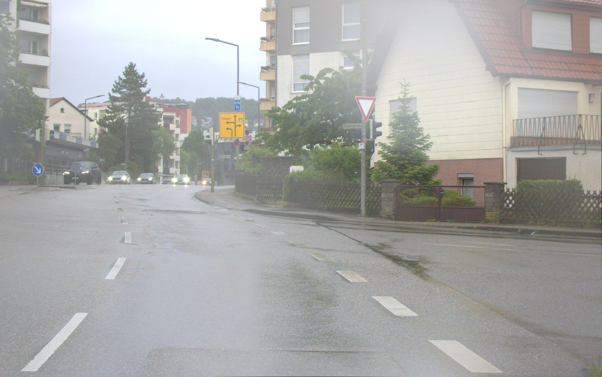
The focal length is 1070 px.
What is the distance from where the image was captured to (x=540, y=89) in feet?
108

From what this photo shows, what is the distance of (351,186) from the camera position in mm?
32890

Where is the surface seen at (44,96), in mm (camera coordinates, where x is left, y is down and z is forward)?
(17892, -6111, 75358)

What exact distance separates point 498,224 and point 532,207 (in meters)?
1.60

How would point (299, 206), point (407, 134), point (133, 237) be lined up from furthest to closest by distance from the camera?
point (299, 206) > point (407, 134) > point (133, 237)

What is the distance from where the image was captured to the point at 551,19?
3396 cm

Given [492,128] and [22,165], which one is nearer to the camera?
[492,128]

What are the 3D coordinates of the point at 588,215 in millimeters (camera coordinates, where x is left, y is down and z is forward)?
(-7345, 767, 27230)

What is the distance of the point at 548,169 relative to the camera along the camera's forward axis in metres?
31.5

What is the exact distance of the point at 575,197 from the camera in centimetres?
2746

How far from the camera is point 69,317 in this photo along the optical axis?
1043 centimetres

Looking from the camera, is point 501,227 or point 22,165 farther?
point 22,165

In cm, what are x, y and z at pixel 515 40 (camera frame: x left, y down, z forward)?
(-674, -443, 3339)

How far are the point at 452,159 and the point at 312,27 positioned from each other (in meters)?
30.9

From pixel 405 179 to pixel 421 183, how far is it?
0.97 m

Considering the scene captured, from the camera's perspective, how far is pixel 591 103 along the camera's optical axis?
3386cm

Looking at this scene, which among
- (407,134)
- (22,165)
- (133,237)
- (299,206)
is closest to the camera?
(133,237)

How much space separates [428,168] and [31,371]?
967 inches

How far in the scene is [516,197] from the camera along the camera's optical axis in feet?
107

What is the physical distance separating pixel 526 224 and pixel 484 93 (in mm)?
6943

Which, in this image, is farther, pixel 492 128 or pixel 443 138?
pixel 443 138

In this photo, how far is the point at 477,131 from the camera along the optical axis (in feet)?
112

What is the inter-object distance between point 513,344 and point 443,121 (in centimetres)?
2648
